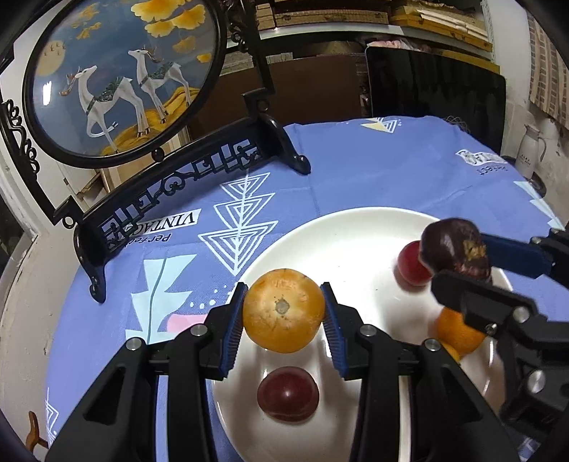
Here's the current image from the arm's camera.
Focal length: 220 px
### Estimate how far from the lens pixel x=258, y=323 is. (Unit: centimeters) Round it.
The depth is 9 cm.

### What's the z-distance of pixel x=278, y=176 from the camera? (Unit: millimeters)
Maybe 341 mm.

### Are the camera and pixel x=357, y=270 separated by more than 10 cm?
yes

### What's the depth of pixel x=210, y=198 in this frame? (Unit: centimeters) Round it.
34 cm or so.

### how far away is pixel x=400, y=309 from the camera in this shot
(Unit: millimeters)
About 159 mm from the camera.

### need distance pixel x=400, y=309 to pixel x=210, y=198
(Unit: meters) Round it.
Roughly 0.30 m in a straight line.

